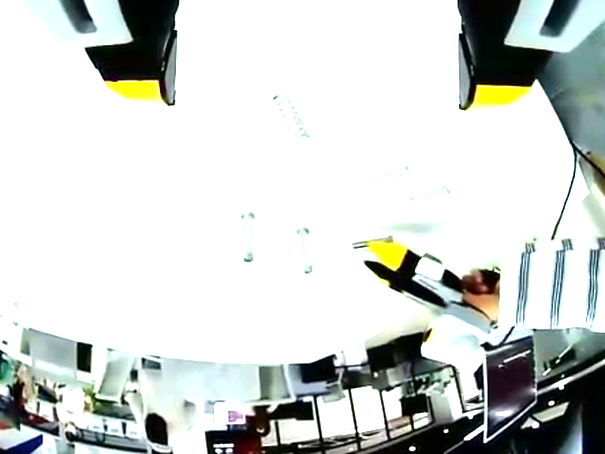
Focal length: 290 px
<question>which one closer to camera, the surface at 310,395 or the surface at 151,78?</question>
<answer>The surface at 151,78</answer>
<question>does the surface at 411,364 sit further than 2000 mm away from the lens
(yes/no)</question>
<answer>Yes</answer>
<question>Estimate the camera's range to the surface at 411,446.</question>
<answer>4427 mm</answer>
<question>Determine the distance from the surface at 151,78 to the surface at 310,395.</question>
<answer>5277 mm</answer>
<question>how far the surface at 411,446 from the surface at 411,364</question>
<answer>2228 mm</answer>
